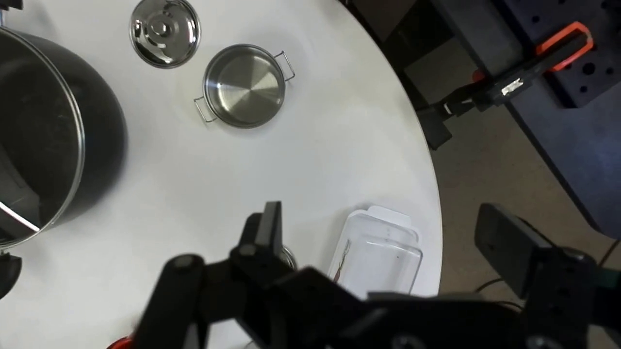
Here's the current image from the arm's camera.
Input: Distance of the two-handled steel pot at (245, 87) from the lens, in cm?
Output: 45.5 cm.
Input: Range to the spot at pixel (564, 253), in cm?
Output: 11.7 cm.
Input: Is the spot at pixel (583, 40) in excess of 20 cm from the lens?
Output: Yes.
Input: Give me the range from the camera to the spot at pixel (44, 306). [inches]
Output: 21.1 in.
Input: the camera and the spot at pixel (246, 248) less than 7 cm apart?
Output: No.
